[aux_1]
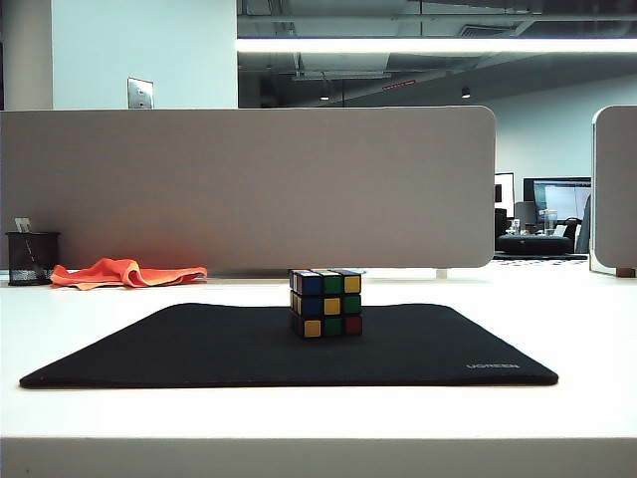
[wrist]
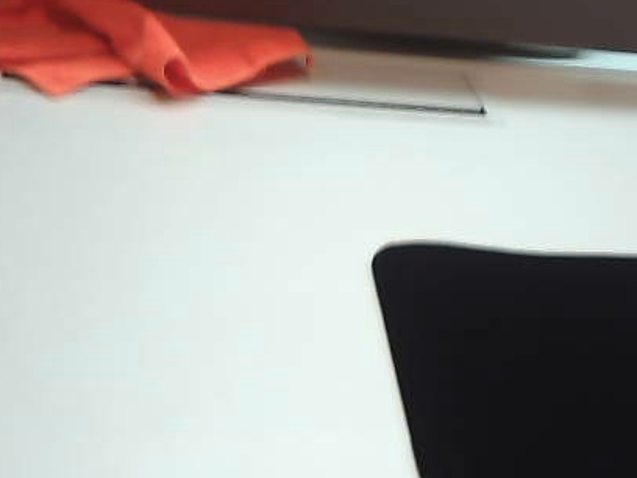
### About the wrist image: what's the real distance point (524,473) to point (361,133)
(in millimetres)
Approximately 319 mm

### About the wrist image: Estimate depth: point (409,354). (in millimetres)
Approximately 323 mm

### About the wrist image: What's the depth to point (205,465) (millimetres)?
Approximately 265 mm

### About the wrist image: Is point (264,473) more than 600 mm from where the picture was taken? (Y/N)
N

